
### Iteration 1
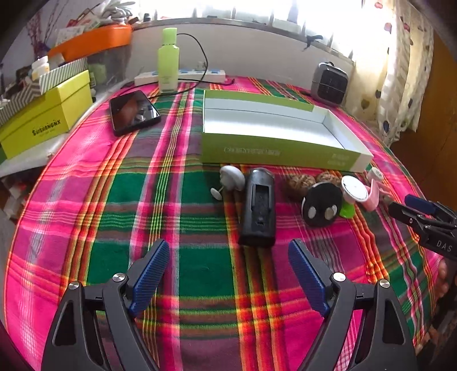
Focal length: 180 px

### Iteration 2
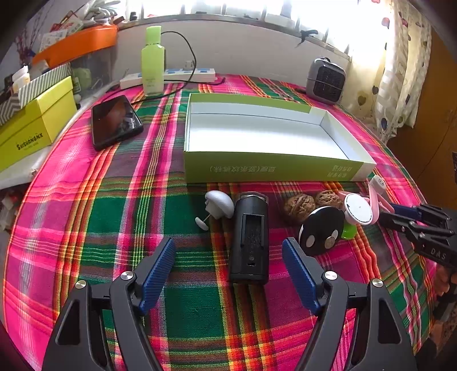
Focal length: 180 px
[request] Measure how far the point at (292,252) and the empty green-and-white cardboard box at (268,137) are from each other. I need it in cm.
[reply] 17.4 centimeters
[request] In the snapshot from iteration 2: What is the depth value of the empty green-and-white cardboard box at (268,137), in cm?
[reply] Depth: 22.7 centimeters.
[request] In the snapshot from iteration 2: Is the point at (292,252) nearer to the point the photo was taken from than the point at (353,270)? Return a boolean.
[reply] True
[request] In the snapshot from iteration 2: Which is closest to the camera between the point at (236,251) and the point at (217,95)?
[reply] It's the point at (236,251).
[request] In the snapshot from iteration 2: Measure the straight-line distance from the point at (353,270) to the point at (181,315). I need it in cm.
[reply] It comes to 14.6 centimeters.
